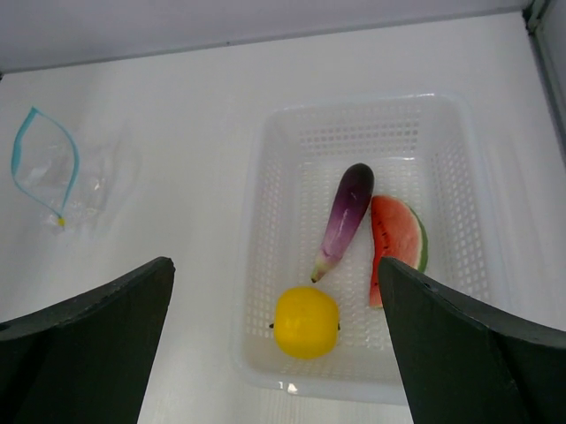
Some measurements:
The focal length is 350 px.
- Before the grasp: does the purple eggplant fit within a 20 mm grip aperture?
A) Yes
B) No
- B
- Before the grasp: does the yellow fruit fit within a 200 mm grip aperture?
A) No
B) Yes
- B
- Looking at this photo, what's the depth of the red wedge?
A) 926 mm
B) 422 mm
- B
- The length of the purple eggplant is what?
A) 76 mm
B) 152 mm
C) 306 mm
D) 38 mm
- B
